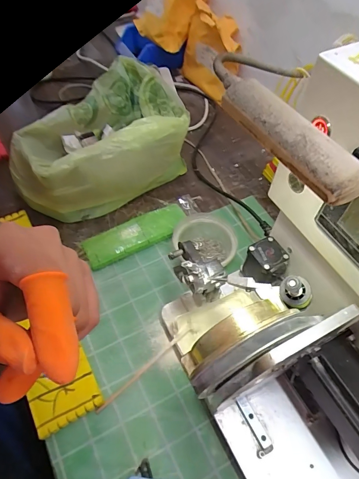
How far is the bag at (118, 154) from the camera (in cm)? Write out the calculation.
Edges: (24, 201), (176, 90)
Actual size ≈ 33.4 cm
Size in pixels = √((176 - 24)² + (201 - 90)²) = 188 px
Focal length ≈ 330 px
Depth = focal length × actual size / size in pixels = 330 × 33.4 / 188 = 58.6 cm
